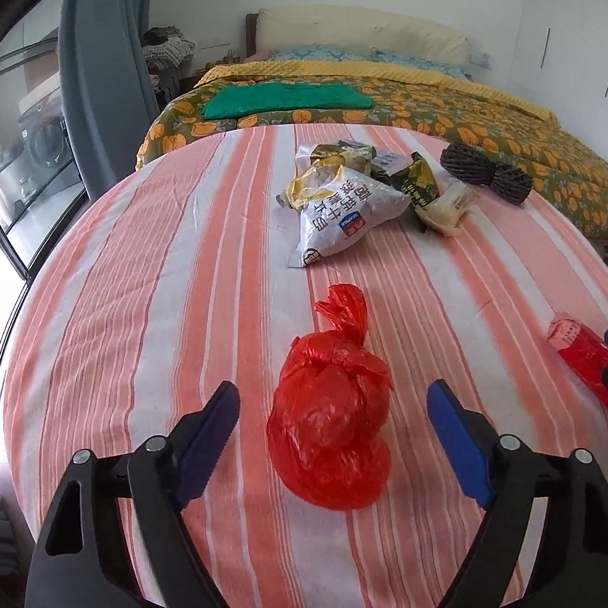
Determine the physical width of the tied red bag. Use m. The tied red bag: about 0.045 m.
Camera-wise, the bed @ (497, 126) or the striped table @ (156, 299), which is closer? The closer one is the striped table.
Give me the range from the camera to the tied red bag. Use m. 0.094 m.
